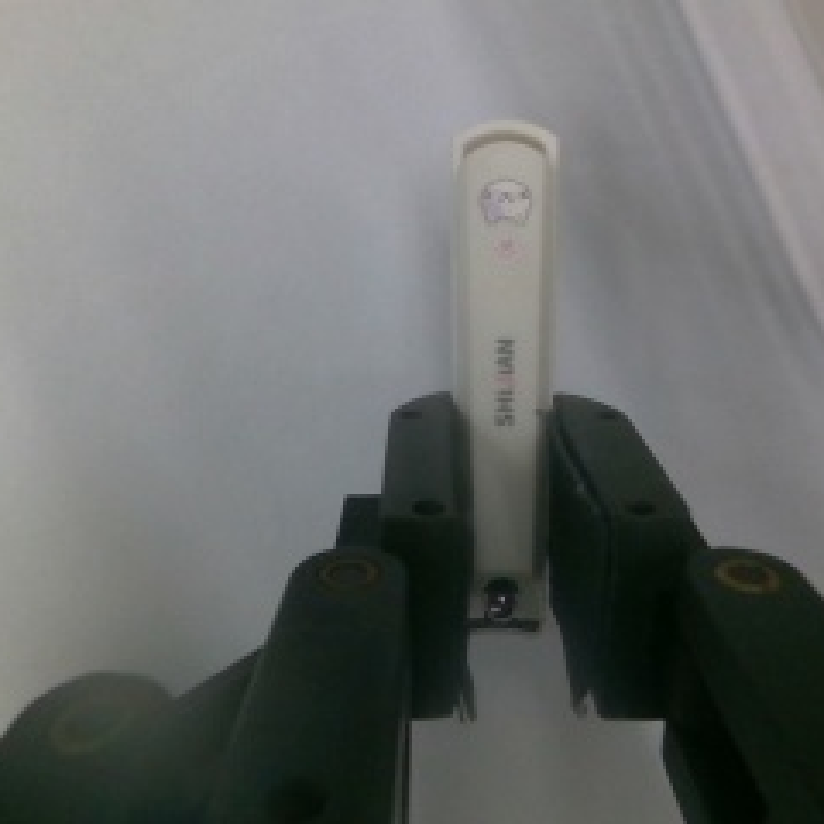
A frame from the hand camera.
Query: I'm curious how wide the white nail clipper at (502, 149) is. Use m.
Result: approx. 0.01 meters
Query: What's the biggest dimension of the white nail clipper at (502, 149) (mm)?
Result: approx. 60 millimeters
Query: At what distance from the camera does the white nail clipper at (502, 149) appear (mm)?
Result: approx. 85 millimeters
